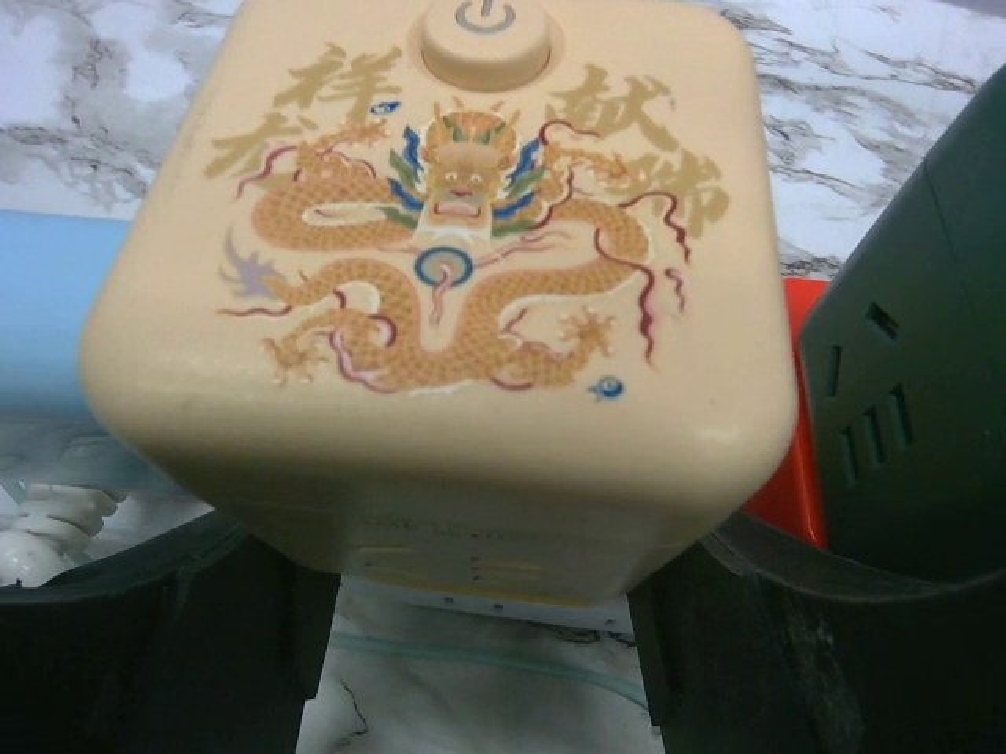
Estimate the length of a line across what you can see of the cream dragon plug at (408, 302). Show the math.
Real size ~ 6.4 cm
Opposite edges: (95, 302), (780, 302)
Apparent size = 780 - 95 = 685 px
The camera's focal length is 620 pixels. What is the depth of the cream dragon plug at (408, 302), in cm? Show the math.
Distance from the camera = focal length * real size / apparent size = 620 * 6.4 / 685 = 5.8 cm
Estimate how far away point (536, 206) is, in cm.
6.2
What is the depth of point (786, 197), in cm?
26.6
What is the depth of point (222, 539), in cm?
8.9
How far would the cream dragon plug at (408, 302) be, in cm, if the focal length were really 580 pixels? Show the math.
Distance from the camera = focal length * real size / apparent size = 580 * 6.4 / 685 = 5.4 cm
